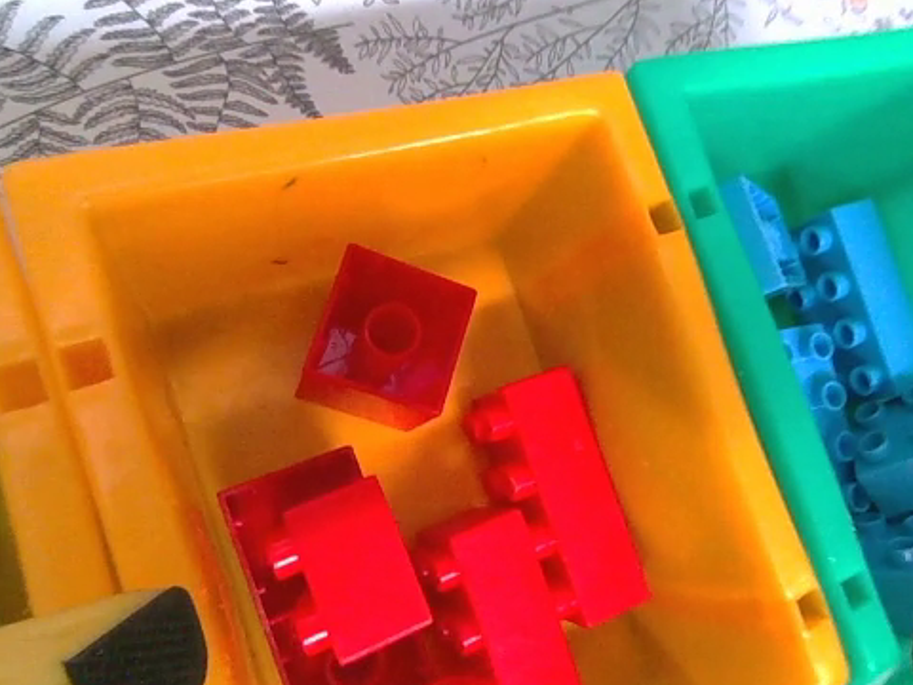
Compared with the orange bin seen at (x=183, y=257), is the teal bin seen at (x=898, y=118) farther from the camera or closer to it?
farther
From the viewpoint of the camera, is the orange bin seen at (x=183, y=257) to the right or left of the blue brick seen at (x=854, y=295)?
left
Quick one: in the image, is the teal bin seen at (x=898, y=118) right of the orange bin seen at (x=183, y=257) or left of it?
right
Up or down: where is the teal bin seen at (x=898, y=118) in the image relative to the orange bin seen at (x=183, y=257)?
up
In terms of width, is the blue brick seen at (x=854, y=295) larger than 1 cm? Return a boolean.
true
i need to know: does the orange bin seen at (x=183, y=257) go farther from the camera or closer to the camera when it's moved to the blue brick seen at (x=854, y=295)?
farther
